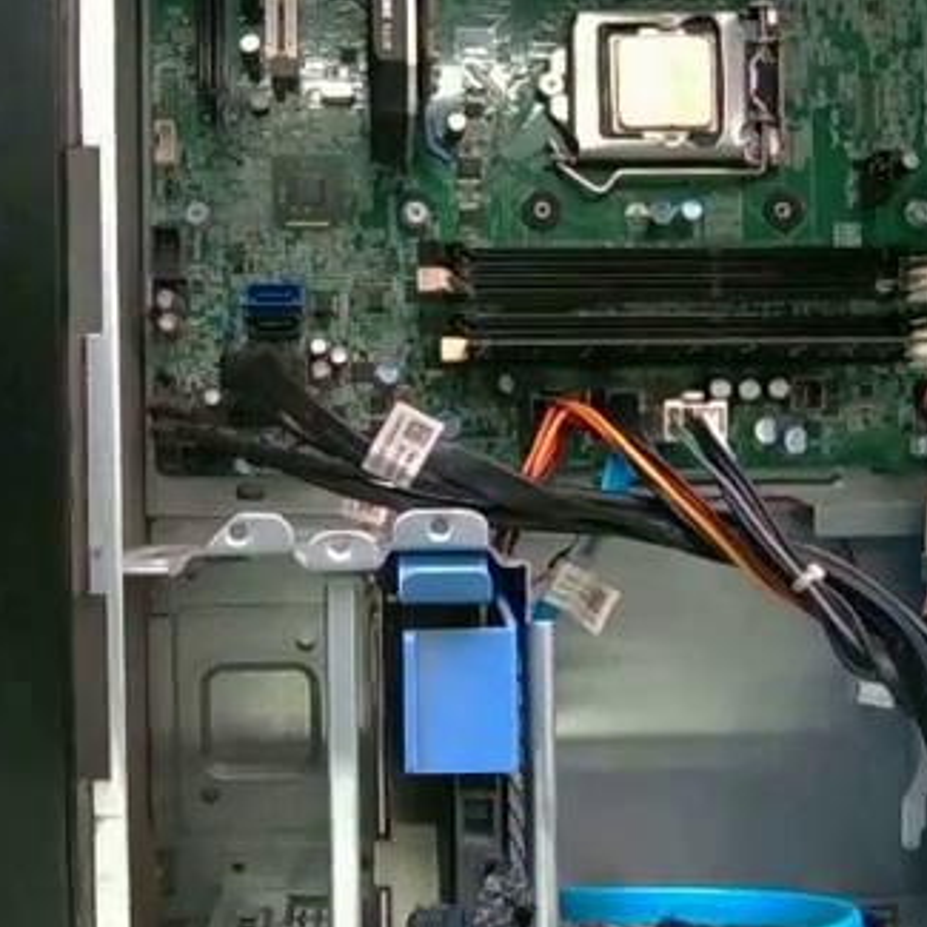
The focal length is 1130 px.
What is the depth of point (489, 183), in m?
0.35
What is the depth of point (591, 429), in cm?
31.3
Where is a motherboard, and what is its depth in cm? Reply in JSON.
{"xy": [540, 106], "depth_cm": 34.7}
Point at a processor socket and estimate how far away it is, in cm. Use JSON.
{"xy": [654, 86], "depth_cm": 34.4}
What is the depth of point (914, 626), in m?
0.29
